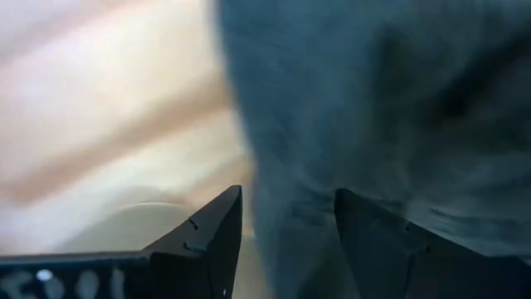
The end effector points straight at the hat at (374, 99) after shifting 5 centimetres right and 3 centimetres up.
Measured along the approach axis, the fingertips are short of the hat at (374, 99) by 6 centimetres.
